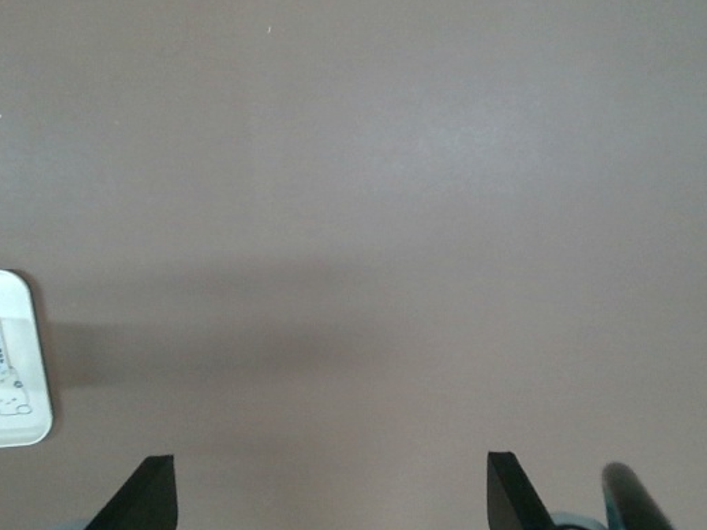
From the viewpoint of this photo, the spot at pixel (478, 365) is 63 centimetres away.
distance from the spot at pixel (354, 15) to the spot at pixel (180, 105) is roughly 22 centimetres
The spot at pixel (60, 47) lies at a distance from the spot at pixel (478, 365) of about 61 centimetres.
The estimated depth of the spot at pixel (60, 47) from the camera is 60 centimetres.
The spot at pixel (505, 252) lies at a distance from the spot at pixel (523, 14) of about 26 centimetres.
